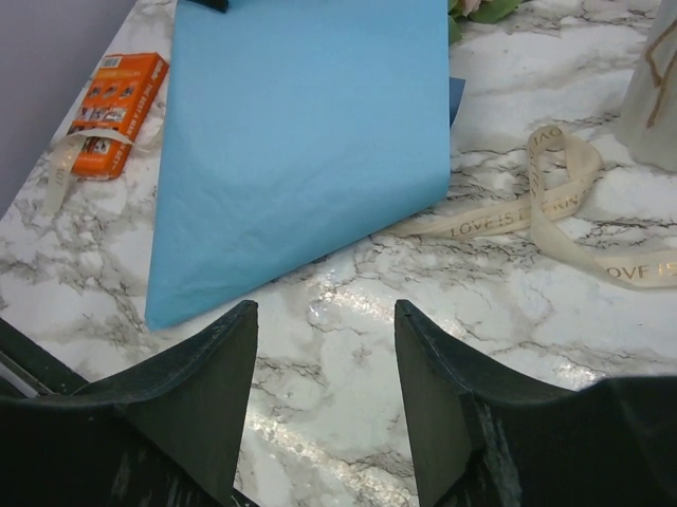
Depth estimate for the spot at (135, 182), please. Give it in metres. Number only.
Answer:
0.506
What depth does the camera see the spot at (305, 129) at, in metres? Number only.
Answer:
0.335
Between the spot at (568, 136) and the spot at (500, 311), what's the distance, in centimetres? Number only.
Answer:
15.7
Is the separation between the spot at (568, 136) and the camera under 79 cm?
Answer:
yes
